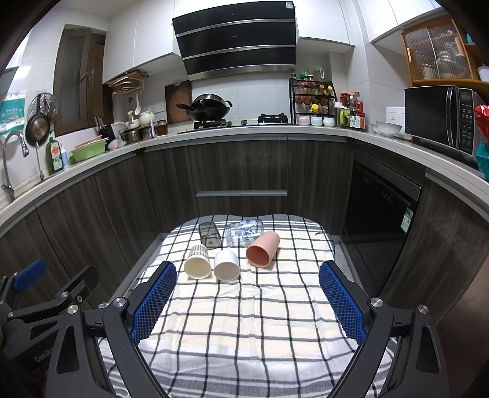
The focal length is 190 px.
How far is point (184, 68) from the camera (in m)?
1.28
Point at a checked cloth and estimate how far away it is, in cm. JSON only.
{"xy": [265, 333], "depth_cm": 32.8}
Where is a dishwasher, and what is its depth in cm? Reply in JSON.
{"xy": [382, 200], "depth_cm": 66.6}
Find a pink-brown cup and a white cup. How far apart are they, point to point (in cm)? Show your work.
Pink-brown cup: pixel (260, 252), depth ≈ 53.1 cm
White cup: pixel (226, 270), depth ≈ 46.2 cm
Offset in the image plane ≈ 9.6 cm
Depth offset = 53.1 − 46.2 = 6.9 cm
Distance = √(offset in the image plane² + depth offset²) = √(9.6² + 6.9²) = 11.8 cm
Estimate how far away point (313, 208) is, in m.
1.18
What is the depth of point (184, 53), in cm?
105.6
